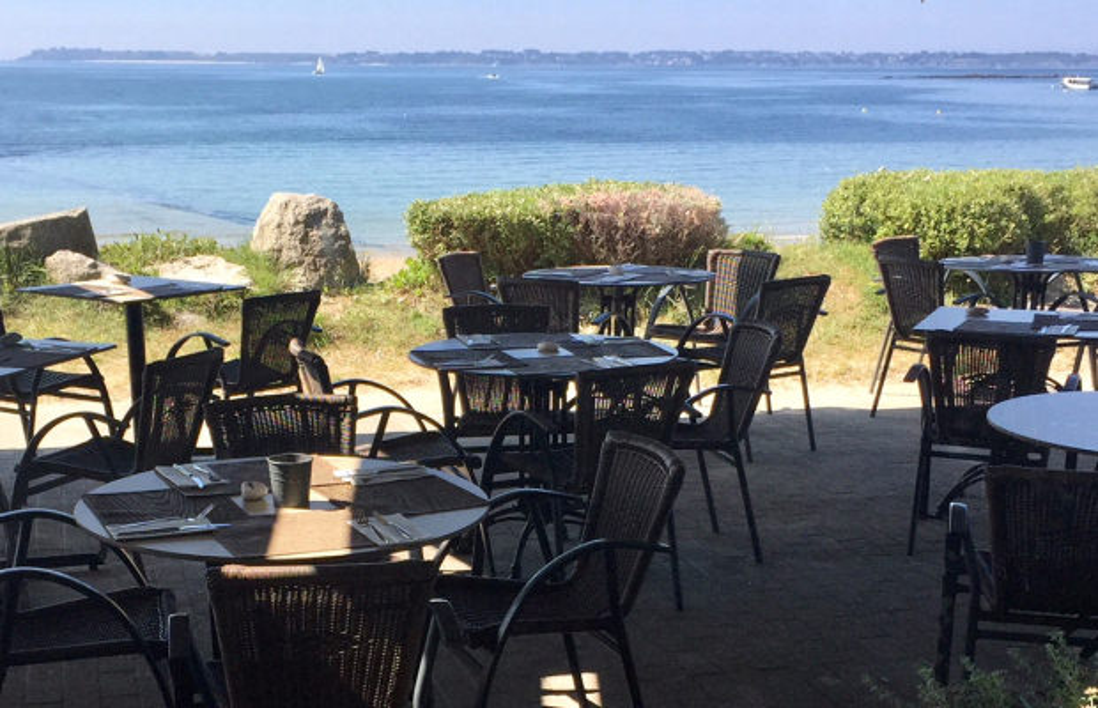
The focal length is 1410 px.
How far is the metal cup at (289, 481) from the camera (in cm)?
358.8
